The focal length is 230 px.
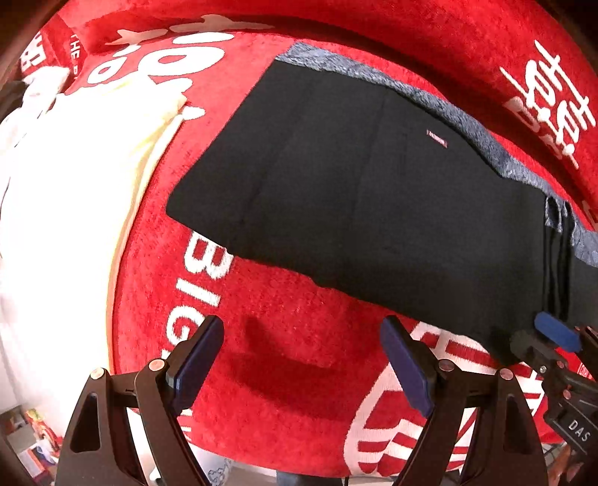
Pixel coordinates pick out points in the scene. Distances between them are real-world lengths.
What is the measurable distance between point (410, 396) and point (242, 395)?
13.0 centimetres

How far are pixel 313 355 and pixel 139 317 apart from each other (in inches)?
5.61

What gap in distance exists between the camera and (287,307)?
0.535 feet

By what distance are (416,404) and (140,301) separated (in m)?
0.195

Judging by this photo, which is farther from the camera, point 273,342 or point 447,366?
point 273,342

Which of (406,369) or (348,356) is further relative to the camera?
(348,356)

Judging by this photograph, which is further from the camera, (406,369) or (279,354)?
(279,354)

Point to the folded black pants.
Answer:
(366, 194)

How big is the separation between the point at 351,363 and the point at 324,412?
4.8 cm

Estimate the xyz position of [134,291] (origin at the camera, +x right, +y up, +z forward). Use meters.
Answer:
(-0.137, -0.031, 0.152)

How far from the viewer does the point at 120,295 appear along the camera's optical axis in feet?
0.492

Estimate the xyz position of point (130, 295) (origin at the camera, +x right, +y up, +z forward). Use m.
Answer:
(-0.141, -0.034, 0.151)

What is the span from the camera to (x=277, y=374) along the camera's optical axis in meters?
0.156

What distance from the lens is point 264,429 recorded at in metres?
0.149

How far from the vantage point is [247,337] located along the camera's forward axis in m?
0.158

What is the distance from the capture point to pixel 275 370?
0.157 m

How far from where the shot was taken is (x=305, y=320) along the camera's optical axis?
0.163 m

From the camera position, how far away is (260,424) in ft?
0.490
